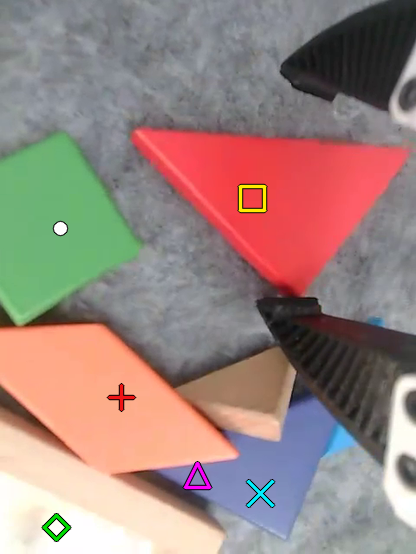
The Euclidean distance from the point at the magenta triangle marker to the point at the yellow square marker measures 79 mm.
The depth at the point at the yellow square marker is 115 mm.
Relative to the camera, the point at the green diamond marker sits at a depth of 102 mm.
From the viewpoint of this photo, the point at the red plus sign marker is 98 mm away.
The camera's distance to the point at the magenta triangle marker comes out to 108 mm.
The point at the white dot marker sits 96 mm from the camera.
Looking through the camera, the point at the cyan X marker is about 112 mm away.
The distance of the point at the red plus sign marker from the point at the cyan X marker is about 50 mm.
